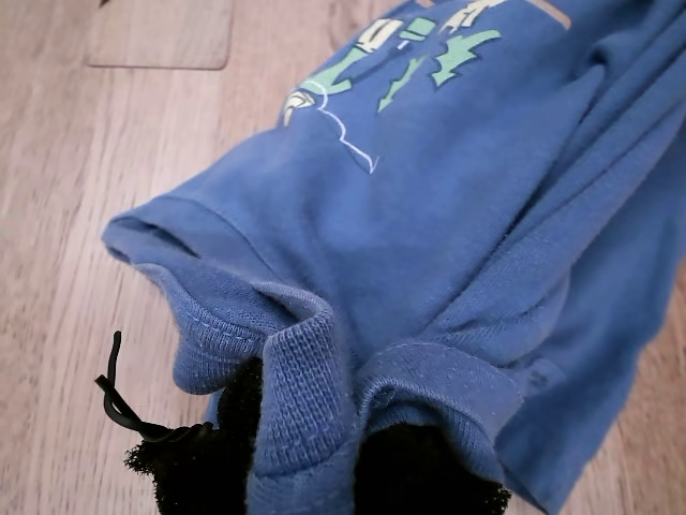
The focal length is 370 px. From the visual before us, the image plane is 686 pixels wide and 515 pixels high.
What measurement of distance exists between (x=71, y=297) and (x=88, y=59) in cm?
13.4

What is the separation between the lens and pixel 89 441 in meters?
0.156

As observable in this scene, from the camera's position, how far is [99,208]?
18.4 cm

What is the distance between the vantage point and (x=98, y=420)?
6.24 inches

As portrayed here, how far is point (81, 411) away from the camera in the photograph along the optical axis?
15.9 centimetres

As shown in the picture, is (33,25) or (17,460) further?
(33,25)

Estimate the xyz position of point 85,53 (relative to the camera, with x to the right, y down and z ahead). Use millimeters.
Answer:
(-145, -113, 207)

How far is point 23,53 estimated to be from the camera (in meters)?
0.206

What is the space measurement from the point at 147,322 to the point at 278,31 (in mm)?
171

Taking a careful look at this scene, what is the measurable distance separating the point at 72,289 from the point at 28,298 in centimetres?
2.0

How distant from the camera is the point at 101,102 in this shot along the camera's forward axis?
19.9 cm

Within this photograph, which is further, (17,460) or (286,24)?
(286,24)

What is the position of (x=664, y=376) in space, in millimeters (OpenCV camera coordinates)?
(162, 62, 188)

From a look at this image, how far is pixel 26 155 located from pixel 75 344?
0.342 ft

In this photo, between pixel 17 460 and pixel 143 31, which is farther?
pixel 143 31

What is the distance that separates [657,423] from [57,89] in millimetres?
356

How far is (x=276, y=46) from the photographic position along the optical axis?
0.686ft

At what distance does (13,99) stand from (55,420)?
17.0cm

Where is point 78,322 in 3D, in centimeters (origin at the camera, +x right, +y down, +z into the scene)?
(-12.1, 3.1, 16.9)

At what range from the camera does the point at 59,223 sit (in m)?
0.181

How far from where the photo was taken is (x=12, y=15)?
213 millimetres
